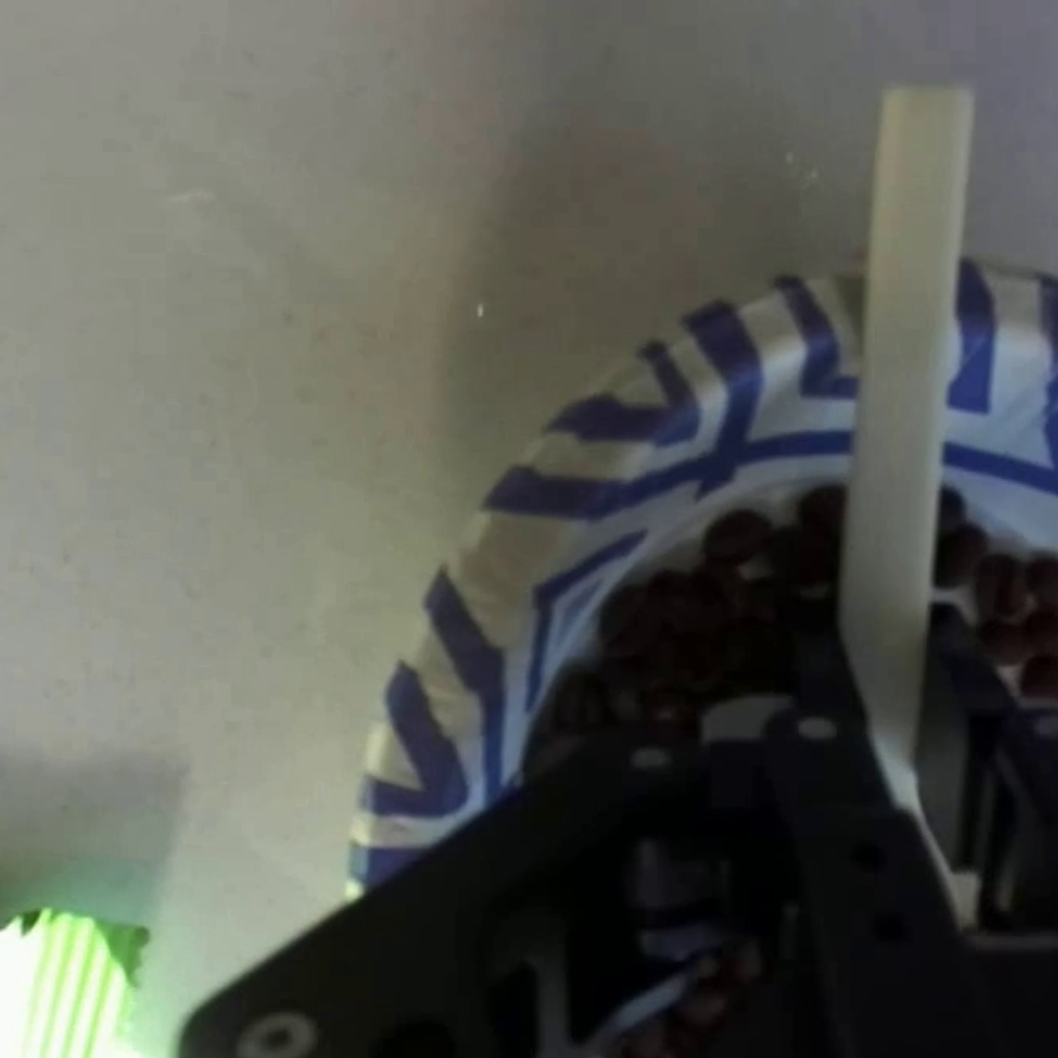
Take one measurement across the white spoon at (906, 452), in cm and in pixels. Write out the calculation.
True span ≈ 1.1 cm
Edges: (854, 448), (941, 455)
Span in the image = √((941 - 854)² + (455 - 448)²) = 87 px
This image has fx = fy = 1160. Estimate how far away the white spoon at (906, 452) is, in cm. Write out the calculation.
Distance = focal length · true span / span in the image = 1160 · 1.1 / 87 = 14.7 cm
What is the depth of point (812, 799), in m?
0.109
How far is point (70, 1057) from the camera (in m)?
0.162
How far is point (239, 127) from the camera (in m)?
0.154
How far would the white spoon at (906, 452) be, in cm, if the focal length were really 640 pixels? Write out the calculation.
Distance = focal length · true span / span in the image = 640 · 1.1 / 87 = 8.1 cm
